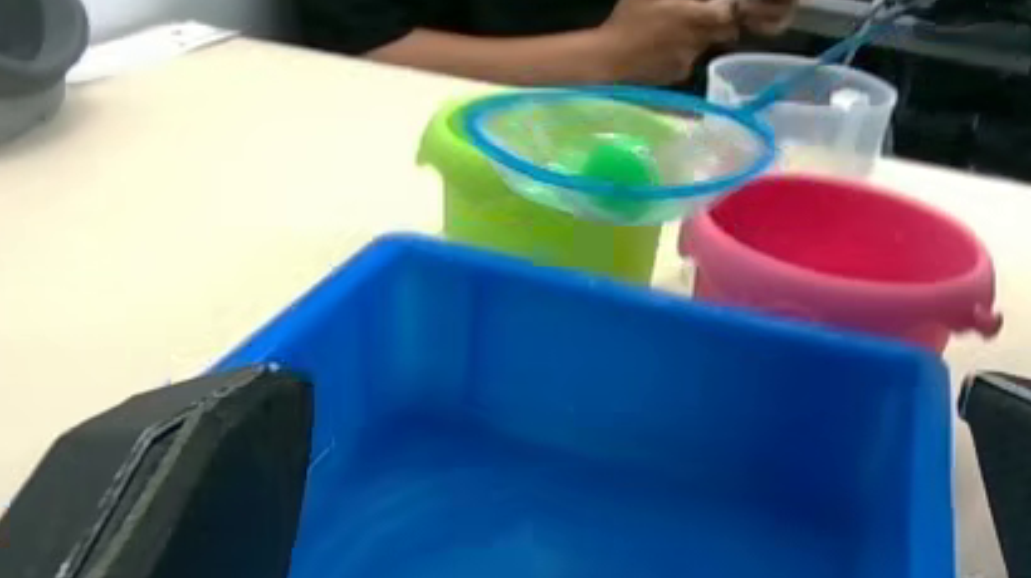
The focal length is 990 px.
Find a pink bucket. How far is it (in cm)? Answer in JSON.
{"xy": [929, 277], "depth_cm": 34.8}
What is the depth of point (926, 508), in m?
0.233
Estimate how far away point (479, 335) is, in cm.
33.8
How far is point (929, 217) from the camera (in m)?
0.329
